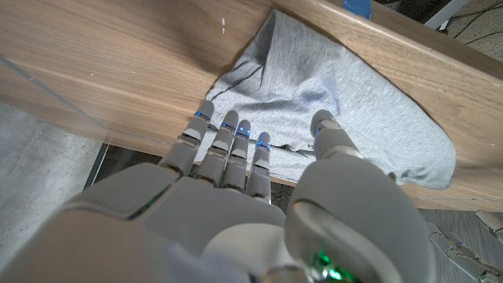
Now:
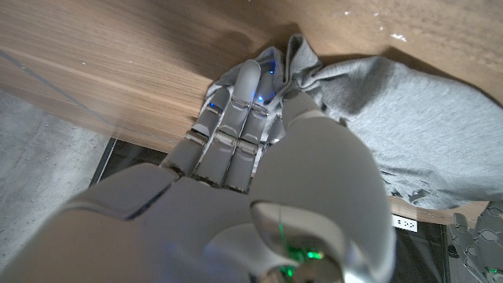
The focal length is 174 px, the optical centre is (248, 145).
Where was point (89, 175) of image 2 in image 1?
[81, 182]
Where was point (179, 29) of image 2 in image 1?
[176, 49]
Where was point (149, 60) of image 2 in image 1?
[150, 71]
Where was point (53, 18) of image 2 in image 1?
[73, 40]
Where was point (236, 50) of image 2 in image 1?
[219, 63]
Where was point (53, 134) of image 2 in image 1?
[45, 141]
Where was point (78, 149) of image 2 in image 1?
[70, 156]
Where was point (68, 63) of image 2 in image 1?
[77, 74]
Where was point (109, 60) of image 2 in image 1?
[115, 71]
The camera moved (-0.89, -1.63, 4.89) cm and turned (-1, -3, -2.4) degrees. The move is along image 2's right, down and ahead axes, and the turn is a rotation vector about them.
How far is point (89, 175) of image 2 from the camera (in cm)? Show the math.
Match in image 1: (81, 182)
Lens distortion: small
Corrected for the turn = (81, 182) rotated by (1, 3, 2.4) degrees = (97, 171)
Parallax in x = 97 - 89 = 8 px, too small to triangulate
Depth by eye ≈ 66.7 cm
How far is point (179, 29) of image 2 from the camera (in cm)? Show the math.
Match in image 1: (176, 49)
Lens distortion: small, but non-square pixels can throw off triangulation
Depth by eye ≈ 12.9 cm
